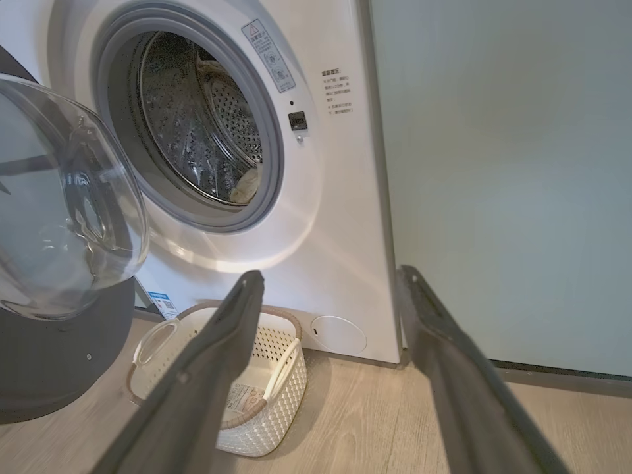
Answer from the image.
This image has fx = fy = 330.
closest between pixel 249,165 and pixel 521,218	pixel 521,218
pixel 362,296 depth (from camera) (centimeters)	51
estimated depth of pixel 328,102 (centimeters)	35
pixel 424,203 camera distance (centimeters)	38
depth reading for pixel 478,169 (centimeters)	34
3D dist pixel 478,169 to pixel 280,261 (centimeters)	33
